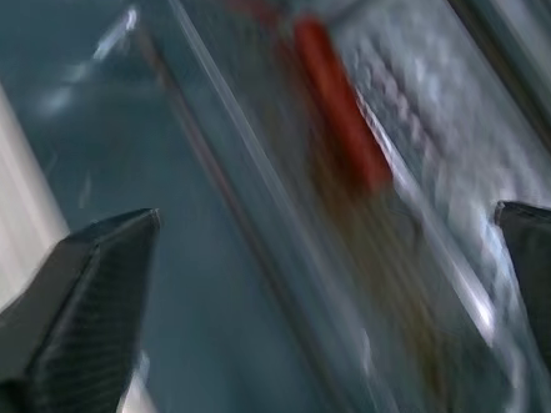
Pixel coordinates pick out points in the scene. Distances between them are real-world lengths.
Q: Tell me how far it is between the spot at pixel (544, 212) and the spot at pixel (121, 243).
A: 7.6 cm
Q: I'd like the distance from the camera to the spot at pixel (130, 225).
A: 9.1 cm
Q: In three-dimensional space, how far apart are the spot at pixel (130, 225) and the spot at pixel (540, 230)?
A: 7.3 cm
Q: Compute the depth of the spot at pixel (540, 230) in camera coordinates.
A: 8.5 cm
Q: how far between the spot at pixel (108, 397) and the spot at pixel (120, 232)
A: 2.7 cm
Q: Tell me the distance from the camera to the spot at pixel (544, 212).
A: 9.0 cm
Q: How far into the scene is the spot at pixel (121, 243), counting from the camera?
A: 8.3 cm
